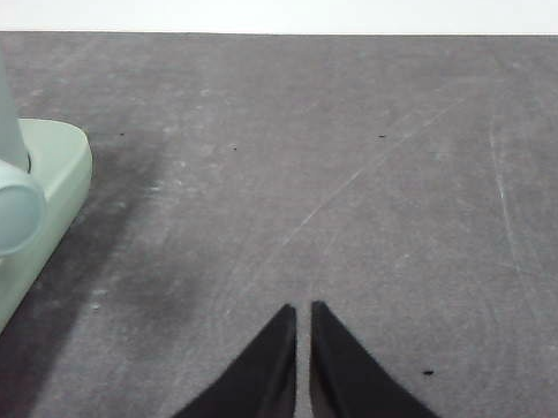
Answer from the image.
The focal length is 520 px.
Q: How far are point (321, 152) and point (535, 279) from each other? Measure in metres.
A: 0.190
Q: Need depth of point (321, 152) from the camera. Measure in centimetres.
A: 42.1
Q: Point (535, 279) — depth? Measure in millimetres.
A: 296
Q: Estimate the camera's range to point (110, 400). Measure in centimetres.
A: 24.0
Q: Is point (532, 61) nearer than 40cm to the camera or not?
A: No
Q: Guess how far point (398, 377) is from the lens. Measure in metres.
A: 0.245
